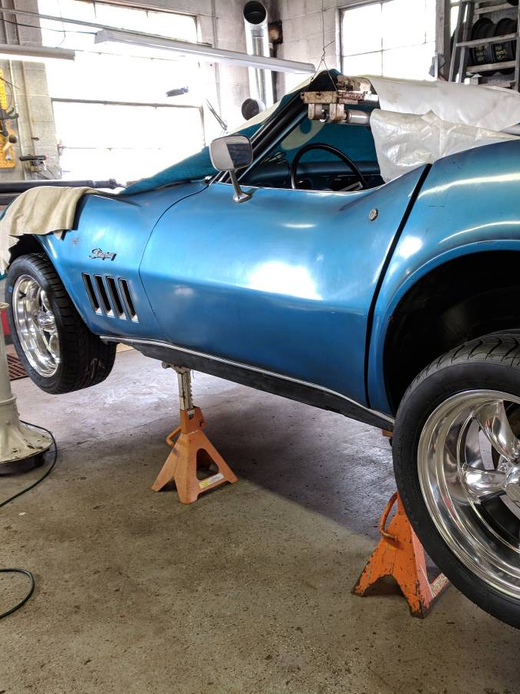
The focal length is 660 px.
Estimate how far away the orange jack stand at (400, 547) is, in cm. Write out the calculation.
Opposite edges: (398, 492), (357, 596)
True size ≈ 34.0 cm
Size in pixels = √((398 − 357)² + (596 − 492)²) = 112 px
Distance from the camera = focal length × true size ÷ size in pixels = 660 × 34.0 ÷ 112 = 200.4 cm
